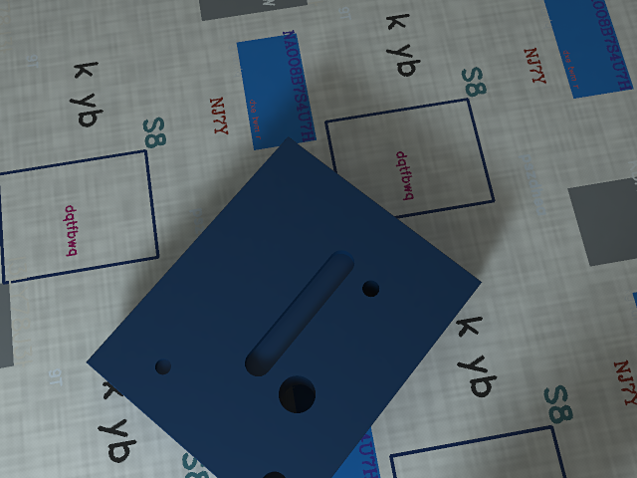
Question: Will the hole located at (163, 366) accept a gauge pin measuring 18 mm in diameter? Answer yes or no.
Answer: no

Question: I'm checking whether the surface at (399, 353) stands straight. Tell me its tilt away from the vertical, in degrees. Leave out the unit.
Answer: 90

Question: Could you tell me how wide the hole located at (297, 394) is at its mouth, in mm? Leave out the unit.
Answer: 21

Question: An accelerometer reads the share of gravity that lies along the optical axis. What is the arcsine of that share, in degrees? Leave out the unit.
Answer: 73

